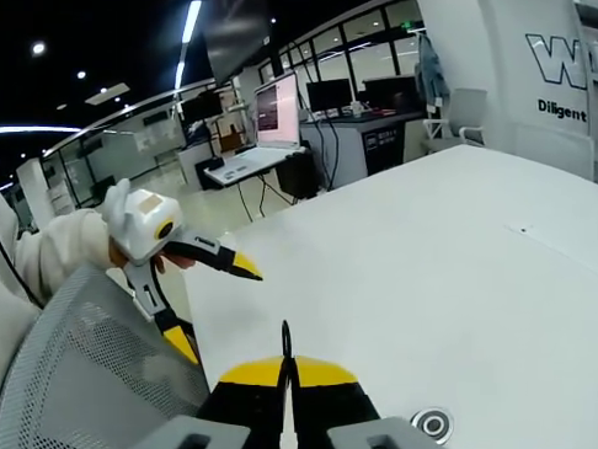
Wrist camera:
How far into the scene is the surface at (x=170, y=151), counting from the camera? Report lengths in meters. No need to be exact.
5.06 meters
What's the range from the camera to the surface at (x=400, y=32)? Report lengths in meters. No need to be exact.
2.75 meters
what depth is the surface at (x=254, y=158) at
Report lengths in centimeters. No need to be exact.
82 centimeters
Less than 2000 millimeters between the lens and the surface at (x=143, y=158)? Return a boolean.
false
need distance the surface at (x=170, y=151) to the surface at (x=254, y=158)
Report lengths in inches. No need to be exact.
205 inches
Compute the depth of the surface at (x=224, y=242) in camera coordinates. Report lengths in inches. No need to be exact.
22 inches
